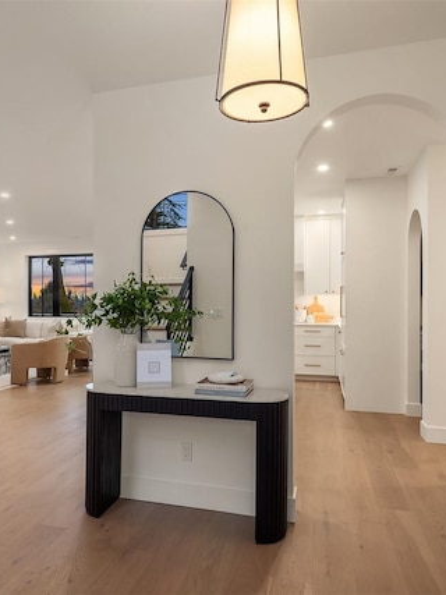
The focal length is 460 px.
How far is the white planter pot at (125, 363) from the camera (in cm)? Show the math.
Edges: (126, 333), (124, 387)
Real size: about 31.9 cm
Size in the image = sqrt((126 - 124)^2 + (387 - 333)^2) = 54 px
Distance from the camera = focal length * real size / size in the image = 460 * 31.9 / 54 = 271.7 cm
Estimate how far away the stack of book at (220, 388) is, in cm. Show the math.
Edges: (195, 387), (253, 388)
Real size: about 31.9 cm
Size in the image = sqrt((253 - 195)^2 + (388 - 387)^2) = 58 px
Distance from the camera = focal length * real size / size in the image = 460 * 31.9 / 58 = 253.0 cm
